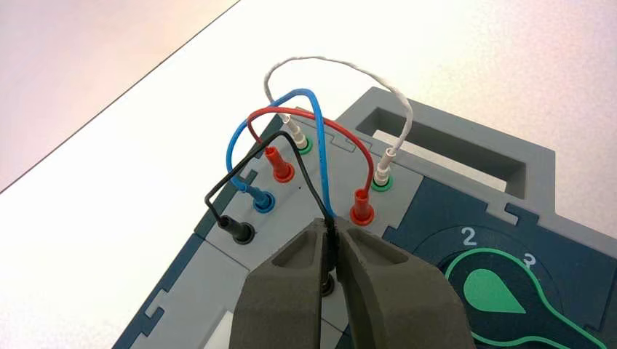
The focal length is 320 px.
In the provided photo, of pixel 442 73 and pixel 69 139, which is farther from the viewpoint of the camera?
pixel 69 139

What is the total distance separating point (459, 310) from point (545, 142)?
0.892ft

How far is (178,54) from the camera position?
39.7cm

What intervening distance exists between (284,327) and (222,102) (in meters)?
0.318

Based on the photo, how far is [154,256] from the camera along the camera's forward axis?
11.42 inches

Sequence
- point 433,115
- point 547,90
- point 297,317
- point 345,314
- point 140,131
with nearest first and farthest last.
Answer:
point 297,317, point 345,314, point 433,115, point 547,90, point 140,131

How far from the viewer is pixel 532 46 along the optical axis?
1.025 feet

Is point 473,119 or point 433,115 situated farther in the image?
point 473,119

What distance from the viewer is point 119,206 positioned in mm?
319

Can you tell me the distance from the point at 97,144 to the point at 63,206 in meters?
0.076

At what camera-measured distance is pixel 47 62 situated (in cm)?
31.5

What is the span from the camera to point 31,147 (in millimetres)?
350

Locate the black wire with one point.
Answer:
(287, 137)

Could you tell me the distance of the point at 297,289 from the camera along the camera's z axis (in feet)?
0.252

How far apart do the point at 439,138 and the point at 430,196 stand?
0.143 feet

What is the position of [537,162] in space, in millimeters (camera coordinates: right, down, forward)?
(131, -8, 178)

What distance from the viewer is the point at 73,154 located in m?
0.359

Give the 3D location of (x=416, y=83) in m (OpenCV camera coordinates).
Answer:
(0.110, -0.093, 0.318)
